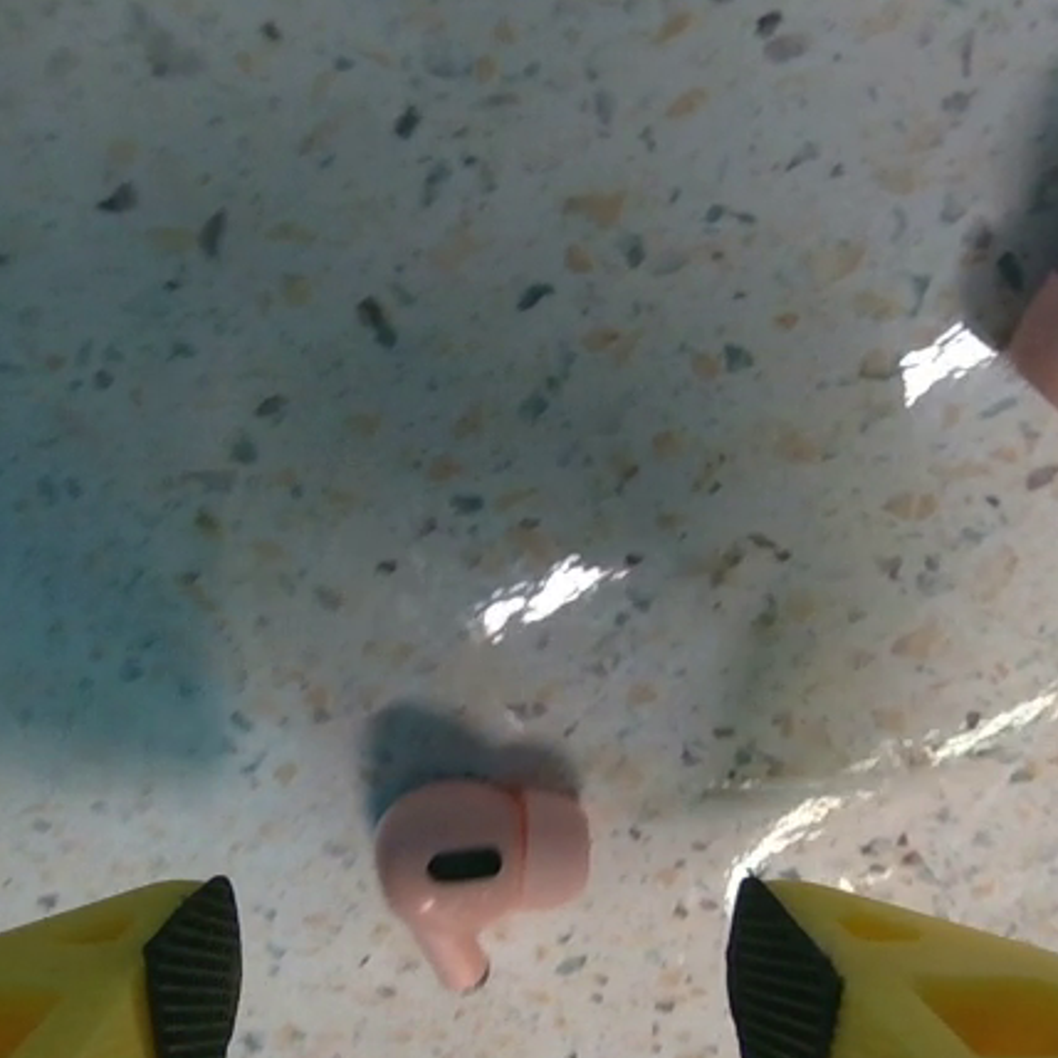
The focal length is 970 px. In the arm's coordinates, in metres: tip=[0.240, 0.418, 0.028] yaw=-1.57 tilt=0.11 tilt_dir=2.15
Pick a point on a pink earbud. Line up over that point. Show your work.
Pink earbud: at (473, 851)
Going straight down, the gripper lands at: (484, 913)
Gap right in the picture ≈ -0.002 m
Gap up in the picture ≈ 0.006 m
Picture right, in the arm's axes = (cos(yaw), sin(yaw)) = (cos(-1.57), sin(-1.57)) = (0.001, -1.000)
Picture up, in the arm's axes = (-sin(yaw), cos(yaw)) = (1.000, 0.001)
Move = gap right × picture right + gap up × picture up = -0.002 × (0.001, -1.000) + 0.006 × (1.000, 0.001) = (0.006, 0.002) m
Goal = tip + move = (0.240, 0.418) + (0.006, 0.002) = (0.246, 0.420) m
Length of the move = √(0.006² + 0.002²) = 0.006 m
Already lined up (within 0.02 m)? 0.006 < 0.02, so yes
